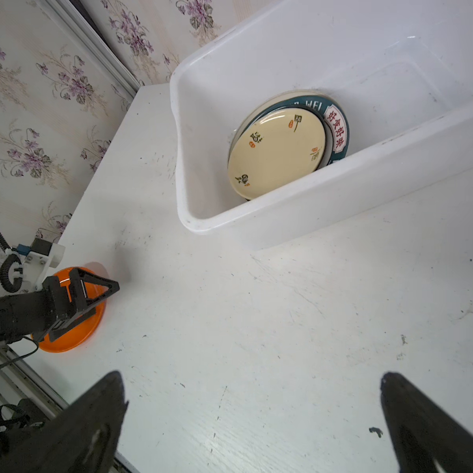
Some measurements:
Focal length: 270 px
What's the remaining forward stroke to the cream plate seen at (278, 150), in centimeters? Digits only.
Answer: 36.1
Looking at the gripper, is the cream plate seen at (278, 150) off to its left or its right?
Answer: right
